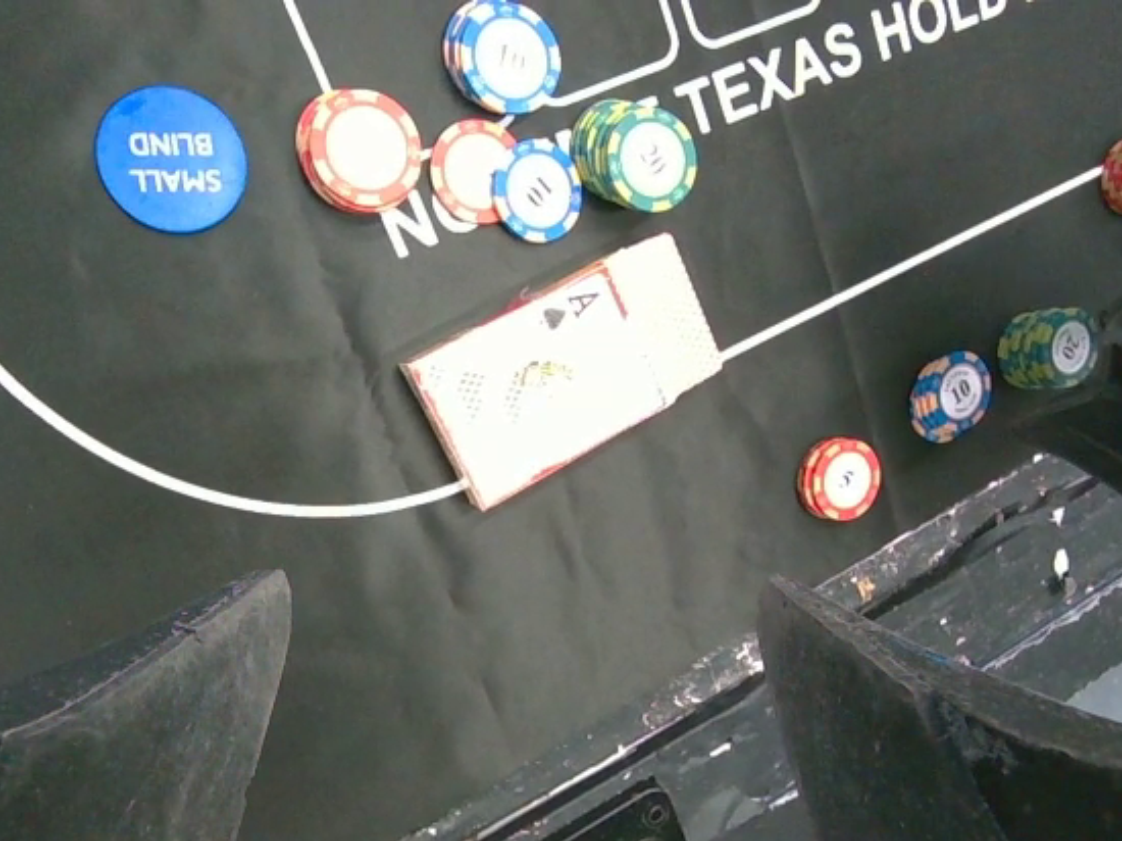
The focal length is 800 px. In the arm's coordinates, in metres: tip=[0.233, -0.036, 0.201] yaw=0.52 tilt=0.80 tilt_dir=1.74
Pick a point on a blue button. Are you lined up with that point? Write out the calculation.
Blue button: at (172, 158)
Where the gripper would land if it went straight down: (369, 482)
Offset right in the image ~ -0.069 m
Offset up in the image ~ 0.118 m
Image right, in the arm's axes = (cos(yaw), sin(yaw)) = (cos(0.52), sin(0.52)) = (0.868, 0.497)
Image up, in the arm's axes = (-sin(yaw), cos(yaw)) = (-0.497, 0.868)
Move = offset right * image right + offset up * image up = -0.069 * (0.868, 0.497) + 0.118 * (-0.497, 0.868) = (-0.119, 0.068) m
New position = tip + move = (0.233, -0.036) + (-0.119, 0.068) = (0.114, 0.032) m
Length of the move = sqrt((-0.119)**2 + 0.068**2) = 0.137 m
Lined up (within 0.02 m)? 0.137 >= 0.02, so no
